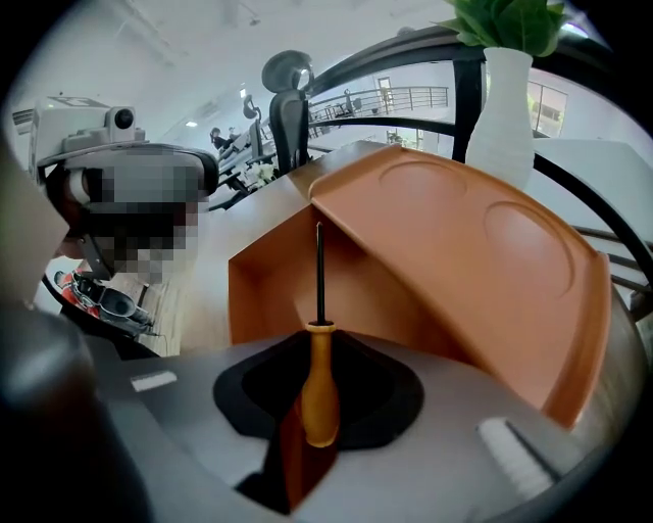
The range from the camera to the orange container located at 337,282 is 15.5 cm.
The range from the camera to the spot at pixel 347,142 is 417.1 cm.
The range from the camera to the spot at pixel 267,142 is 135.7 cm.
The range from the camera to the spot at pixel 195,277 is 27.7 cm.
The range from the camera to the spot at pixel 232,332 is 10.7 cm.
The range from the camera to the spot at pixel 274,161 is 97.0 cm.
